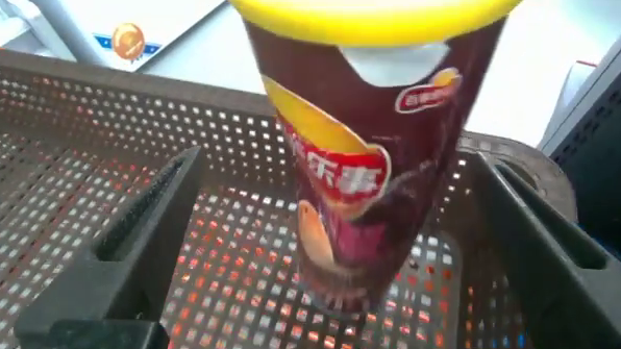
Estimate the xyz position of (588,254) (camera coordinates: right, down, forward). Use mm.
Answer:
(69, 20, 84)

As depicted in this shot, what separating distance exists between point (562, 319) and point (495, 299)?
5.15 inches

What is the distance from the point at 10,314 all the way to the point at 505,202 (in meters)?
0.318

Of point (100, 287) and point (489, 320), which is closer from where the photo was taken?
point (100, 287)

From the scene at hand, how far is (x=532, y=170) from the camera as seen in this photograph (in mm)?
195

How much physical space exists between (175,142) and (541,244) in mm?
251

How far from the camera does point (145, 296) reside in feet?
0.267

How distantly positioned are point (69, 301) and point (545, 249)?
11.1 cm

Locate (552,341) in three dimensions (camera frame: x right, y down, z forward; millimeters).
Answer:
(59, 41, 82)

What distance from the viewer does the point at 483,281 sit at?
213mm

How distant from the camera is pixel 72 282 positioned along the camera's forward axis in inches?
2.80

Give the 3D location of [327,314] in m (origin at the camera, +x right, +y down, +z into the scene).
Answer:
(0.011, 0.094, 0.226)

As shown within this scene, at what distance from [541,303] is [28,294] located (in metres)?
0.315

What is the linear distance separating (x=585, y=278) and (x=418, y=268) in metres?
0.171

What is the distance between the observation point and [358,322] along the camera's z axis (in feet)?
0.736

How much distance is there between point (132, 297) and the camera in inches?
2.96

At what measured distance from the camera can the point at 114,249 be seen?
8.3cm

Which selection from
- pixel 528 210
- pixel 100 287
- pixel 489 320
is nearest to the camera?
pixel 100 287

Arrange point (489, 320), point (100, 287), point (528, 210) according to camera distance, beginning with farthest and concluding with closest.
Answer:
point (489, 320) > point (528, 210) > point (100, 287)

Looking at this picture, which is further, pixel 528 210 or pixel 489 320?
pixel 489 320

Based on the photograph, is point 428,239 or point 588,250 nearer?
point 588,250

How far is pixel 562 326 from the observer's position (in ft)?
0.260

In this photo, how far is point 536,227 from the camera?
3.58 inches
